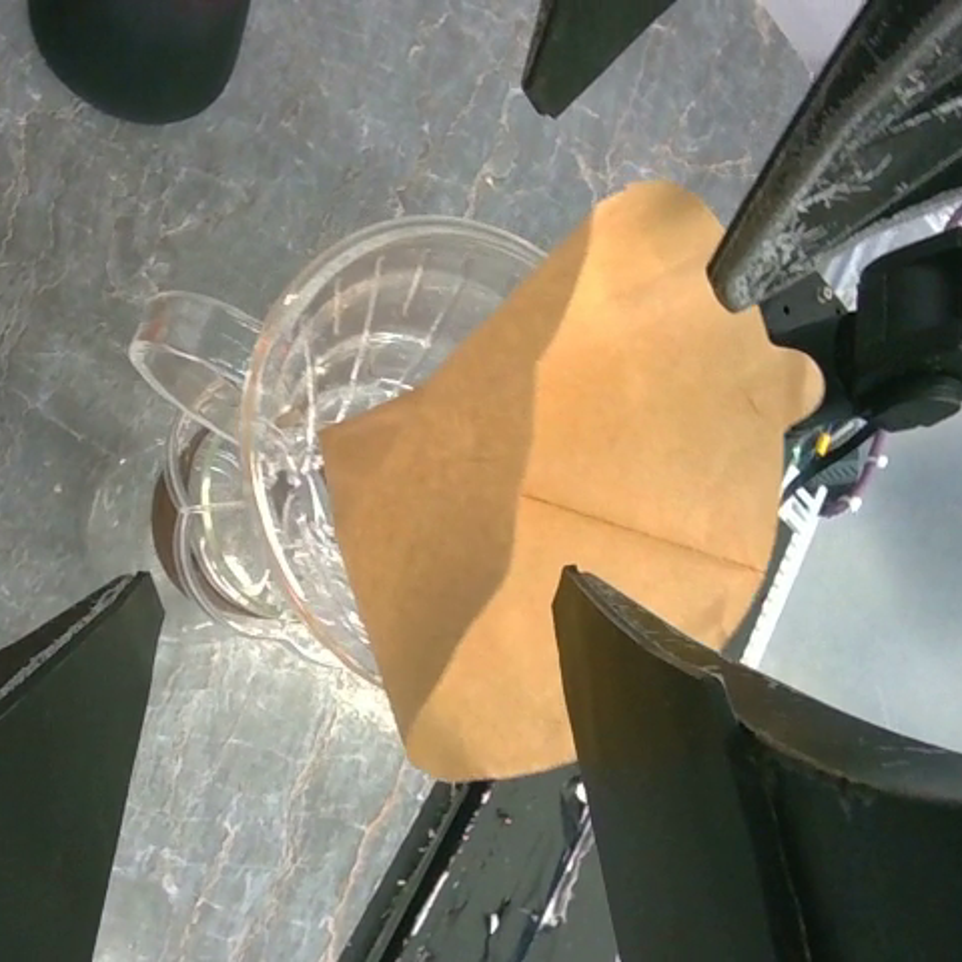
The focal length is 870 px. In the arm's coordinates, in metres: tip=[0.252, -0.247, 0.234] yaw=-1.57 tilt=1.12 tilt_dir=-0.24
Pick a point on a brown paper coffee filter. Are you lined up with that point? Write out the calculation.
Brown paper coffee filter: at (584, 445)
Going straight down, the gripper lands at: (111, 625)
Gap right in the picture ≈ 0.056 m
Gap up in the picture ≈ 0.032 m
Picture right, in the arm's axes = (cos(yaw), sin(yaw)) = (cos(-1.57), sin(-1.57)) = (0.001, -1.000)
Picture up, in the arm's axes = (-sin(yaw), cos(yaw)) = (1.000, 0.001)
Move = gap right · picture right + gap up · picture up = 0.056 · (0.001, -1.000) + 0.032 · (1.000, 0.001) = (0.032, -0.056) m
Target = tip + move = (0.252, -0.247) + (0.032, -0.056) = (0.284, -0.303) m
Distance to move = √(0.032² + (-0.056)²) = 0.064 m
Lined up (within 0.02 m)? 0.064 ≥ 0.02, so no
